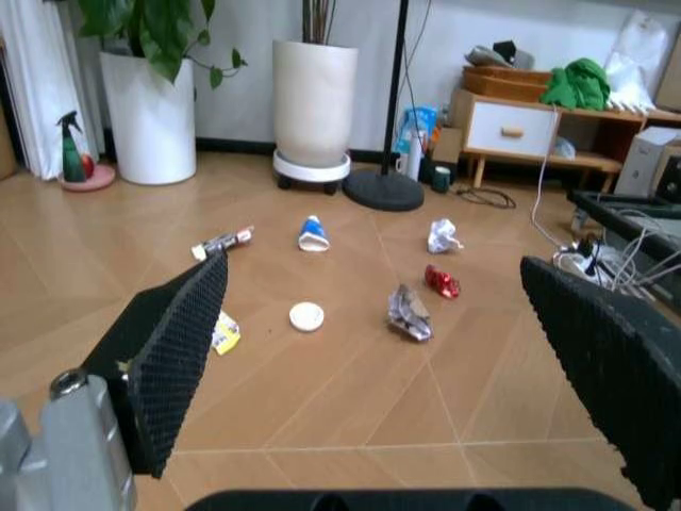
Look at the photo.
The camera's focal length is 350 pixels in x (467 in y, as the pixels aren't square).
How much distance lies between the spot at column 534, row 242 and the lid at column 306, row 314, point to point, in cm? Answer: Straight line: 111.9 centimeters.
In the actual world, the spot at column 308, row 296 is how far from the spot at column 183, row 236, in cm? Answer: Looks like 53.0 centimeters.
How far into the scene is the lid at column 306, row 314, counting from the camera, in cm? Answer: Approximately 95.7 centimeters.
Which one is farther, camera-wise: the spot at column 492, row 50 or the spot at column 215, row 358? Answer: the spot at column 492, row 50
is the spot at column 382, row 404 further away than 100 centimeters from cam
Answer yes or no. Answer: No
